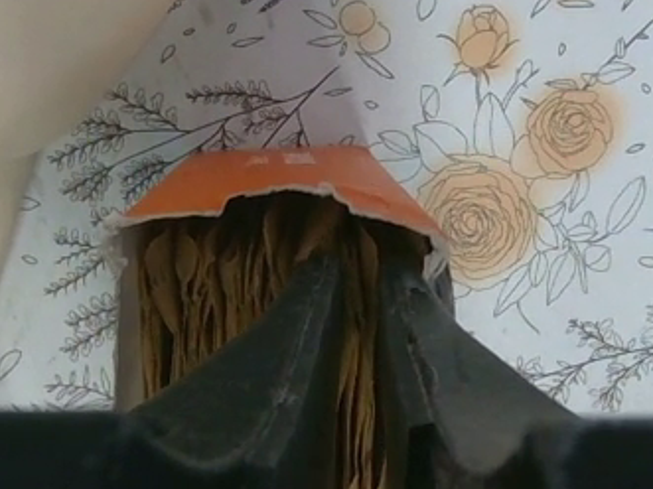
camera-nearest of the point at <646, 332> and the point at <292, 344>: the point at <292, 344>
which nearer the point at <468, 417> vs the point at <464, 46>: the point at <468, 417>
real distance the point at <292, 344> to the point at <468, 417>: 2.9 cm
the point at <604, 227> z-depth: 26.7 cm
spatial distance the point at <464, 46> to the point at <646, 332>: 11.0 cm
